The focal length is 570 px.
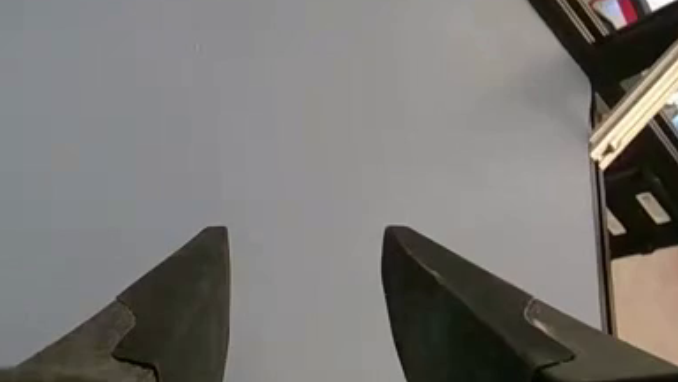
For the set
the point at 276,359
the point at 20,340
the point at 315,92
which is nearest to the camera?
the point at 20,340

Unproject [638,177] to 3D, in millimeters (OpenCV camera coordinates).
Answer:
(290, -14, 609)

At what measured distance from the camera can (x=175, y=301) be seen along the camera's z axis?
7.3 cm

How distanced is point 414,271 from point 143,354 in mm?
46

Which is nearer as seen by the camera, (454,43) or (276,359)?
(276,359)

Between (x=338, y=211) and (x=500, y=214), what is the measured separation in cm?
13.5

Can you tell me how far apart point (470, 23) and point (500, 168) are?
11.0cm

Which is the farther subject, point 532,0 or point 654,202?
point 654,202

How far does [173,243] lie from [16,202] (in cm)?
4.8

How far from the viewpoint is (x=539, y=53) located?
1.570 feet

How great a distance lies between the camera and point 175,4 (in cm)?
20.4

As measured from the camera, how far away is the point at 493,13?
0.44 metres

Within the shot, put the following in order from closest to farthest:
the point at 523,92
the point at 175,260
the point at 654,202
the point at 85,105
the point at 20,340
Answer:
the point at 175,260
the point at 20,340
the point at 85,105
the point at 523,92
the point at 654,202

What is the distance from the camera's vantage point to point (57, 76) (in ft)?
0.52

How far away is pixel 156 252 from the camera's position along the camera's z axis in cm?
16.6

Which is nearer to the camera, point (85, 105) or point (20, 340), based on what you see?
point (20, 340)

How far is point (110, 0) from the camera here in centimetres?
18.2

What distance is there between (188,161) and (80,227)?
0.148 ft

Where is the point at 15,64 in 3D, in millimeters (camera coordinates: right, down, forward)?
(-92, -36, 150)

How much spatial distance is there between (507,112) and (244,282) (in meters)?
0.26

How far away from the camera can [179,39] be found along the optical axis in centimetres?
20.0

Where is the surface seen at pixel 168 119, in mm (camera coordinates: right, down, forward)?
(-57, -24, 185)

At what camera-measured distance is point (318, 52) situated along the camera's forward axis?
0.856ft
